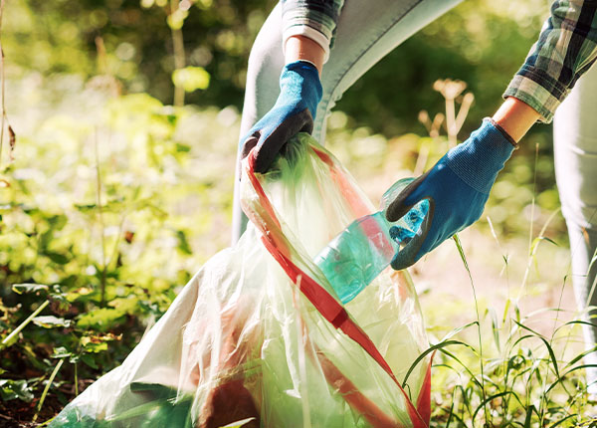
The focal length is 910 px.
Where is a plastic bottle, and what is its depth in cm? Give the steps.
Location: (368, 246)
Opposite edges: (330, 283), (425, 199)
Span in pixels = sqrt((425 - 330)^2 + (283 - 199)^2) = 127 px
Physical span: about 15.1 cm
Depth = focal length * physical span / span in pixels = 910 * 15.1 / 127 = 108.2 cm
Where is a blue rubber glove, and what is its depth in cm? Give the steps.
Location: (450, 192)
Opposite edges: (392, 266), (503, 130)
Span in pixels = sqrt((503 - 392)^2 + (266 - 130)^2) = 176 px
Physical span: about 21.0 cm
Depth = focal length * physical span / span in pixels = 910 * 21.0 / 176 = 108.6 cm
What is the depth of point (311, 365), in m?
1.027
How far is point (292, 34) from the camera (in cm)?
120.1
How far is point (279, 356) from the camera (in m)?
1.050
